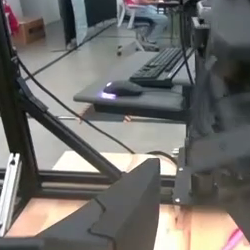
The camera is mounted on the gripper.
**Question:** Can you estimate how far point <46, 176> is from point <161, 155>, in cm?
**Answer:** Best guess: 27.6 cm.

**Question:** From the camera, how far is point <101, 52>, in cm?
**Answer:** The camera is 493.4 cm from point <101, 52>.

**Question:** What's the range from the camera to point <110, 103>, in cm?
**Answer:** I'd say 103.7 cm.

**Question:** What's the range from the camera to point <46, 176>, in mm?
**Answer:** It's 764 mm away.

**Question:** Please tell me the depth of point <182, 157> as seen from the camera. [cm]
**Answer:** About 76.9 cm.

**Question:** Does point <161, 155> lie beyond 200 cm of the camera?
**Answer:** No.

